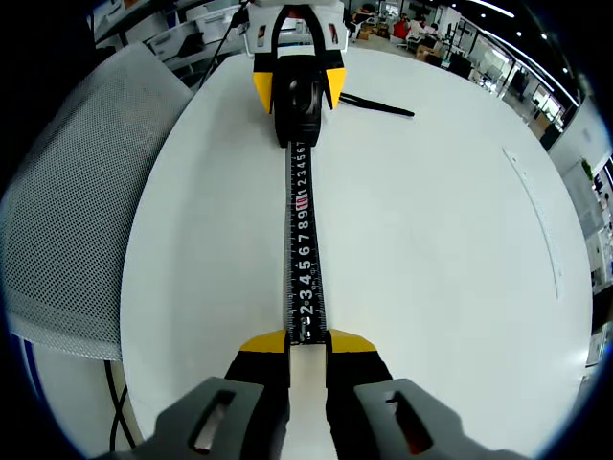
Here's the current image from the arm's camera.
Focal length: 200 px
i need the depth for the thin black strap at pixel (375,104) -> 21.8 cm
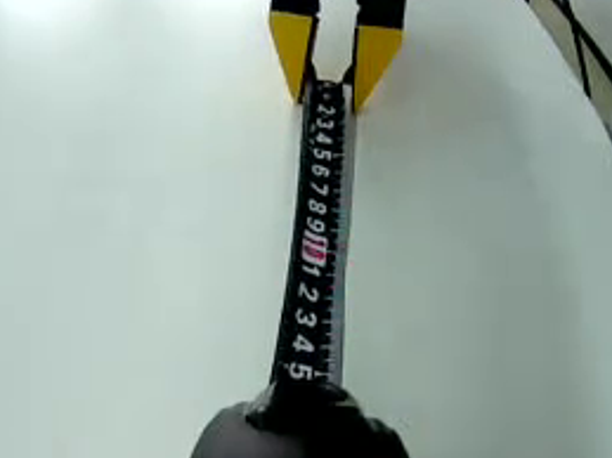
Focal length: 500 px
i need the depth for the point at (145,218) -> 19.6 cm
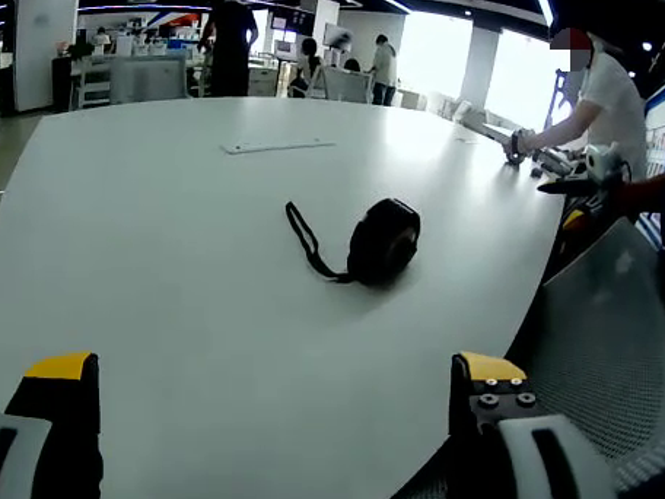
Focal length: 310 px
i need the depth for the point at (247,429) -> 18.4 cm
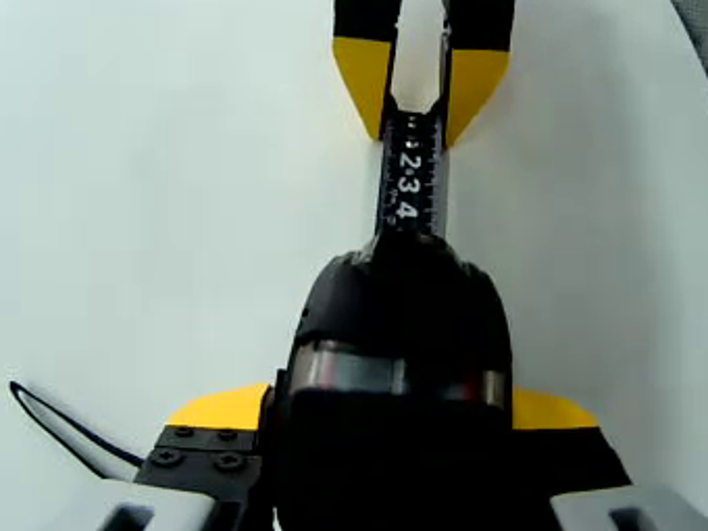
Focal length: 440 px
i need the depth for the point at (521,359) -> 14.9 cm
